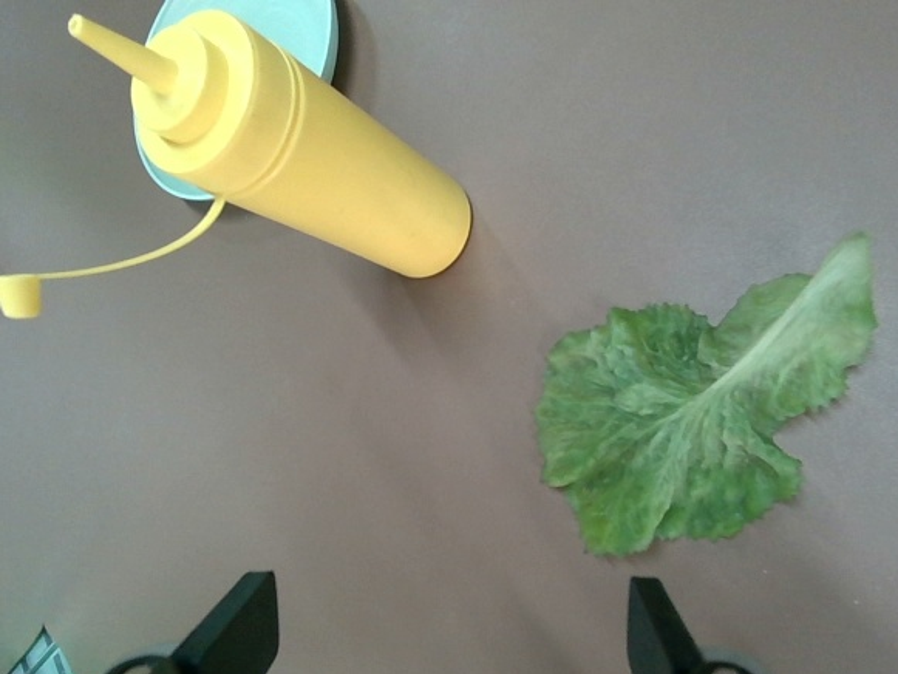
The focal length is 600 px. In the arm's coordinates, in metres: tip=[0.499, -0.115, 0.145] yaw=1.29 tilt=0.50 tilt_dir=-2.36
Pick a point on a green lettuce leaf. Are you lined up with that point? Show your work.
Green lettuce leaf: at (660, 410)
Going straight down, the gripper lands at: (597, 528)
Gap right in the picture ≈ 0.032 m
Gap up in the picture ≈ 0.055 m
Picture right, in the arm's axes = (cos(yaw), sin(yaw)) = (cos(1.29), sin(1.29)) = (0.277, 0.961)
Picture up, in the arm's axes = (-sin(yaw), cos(yaw)) = (-0.961, 0.277)
Move = gap right * picture right + gap up * picture up = 0.032 * (0.277, 0.961) + 0.055 * (-0.961, 0.277) = (-0.044, 0.046) m
Target = tip + move = (0.499, -0.115) + (-0.044, 0.046) = (0.455, -0.069) m
Distance to move = sqrt((-0.044)^2 + 0.046^2) = 0.064 m
Lined up (within 0.02 m)? 0.064 >= 0.02, so no
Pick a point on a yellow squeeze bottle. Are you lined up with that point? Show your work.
Yellow squeeze bottle: at (235, 119)
Going straight down, the gripper lands at: (597, 528)
Gap right in the picture ≈ -0.081 m
Gap up in the picture ≈ 0.152 m
Picture right, in the arm's axes = (cos(yaw), sin(yaw)) = (cos(1.29), sin(1.29)) = (0.277, 0.961)
Picture up, in the arm's axes = (-sin(yaw), cos(yaw)) = (-0.961, 0.277)
Move = gap right * picture right + gap up * picture up = -0.081 * (0.277, 0.961) + 0.152 * (-0.961, 0.277) = (-0.169, -0.036) m
Target = tip + move = (0.499, -0.115) + (-0.169, -0.036) = (0.330, -0.151) m
Distance to move = sqrt((-0.169)^2 + (-0.036)^2) = 0.173 m
Lined up (within 0.02 m)? 0.173 >= 0.02, so no
